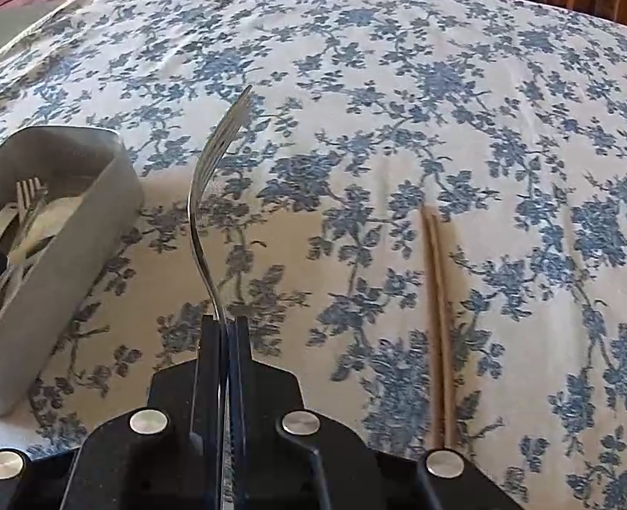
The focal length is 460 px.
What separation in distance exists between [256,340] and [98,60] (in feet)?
1.441

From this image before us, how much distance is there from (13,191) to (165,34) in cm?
31.6

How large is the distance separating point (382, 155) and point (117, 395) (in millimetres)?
252

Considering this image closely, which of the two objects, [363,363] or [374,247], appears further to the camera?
[374,247]

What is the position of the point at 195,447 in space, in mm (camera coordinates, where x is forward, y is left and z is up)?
(79, 20, -36)

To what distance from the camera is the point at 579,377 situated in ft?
0.748

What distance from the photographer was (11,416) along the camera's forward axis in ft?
0.709

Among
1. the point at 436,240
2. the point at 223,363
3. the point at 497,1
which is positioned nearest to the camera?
the point at 223,363

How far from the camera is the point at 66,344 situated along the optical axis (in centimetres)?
25.0

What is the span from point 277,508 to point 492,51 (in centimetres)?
51.5

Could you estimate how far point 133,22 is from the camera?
566 millimetres

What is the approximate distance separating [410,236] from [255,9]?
42.7 centimetres

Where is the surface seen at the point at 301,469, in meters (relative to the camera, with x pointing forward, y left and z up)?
(0.076, 0.001, -0.038)

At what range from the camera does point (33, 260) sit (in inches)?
11.11

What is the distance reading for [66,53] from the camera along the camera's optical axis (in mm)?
518

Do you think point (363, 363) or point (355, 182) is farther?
point (355, 182)

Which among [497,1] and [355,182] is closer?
[355,182]

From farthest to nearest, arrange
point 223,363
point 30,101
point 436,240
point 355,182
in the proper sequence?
point 30,101
point 355,182
point 436,240
point 223,363

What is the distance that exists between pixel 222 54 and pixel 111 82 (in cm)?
12.7

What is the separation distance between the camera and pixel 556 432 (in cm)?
21.0

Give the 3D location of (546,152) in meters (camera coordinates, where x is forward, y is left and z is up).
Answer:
(0.347, -0.201, 0.080)

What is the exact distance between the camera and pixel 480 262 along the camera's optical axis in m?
0.282

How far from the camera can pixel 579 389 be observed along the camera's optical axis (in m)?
0.223
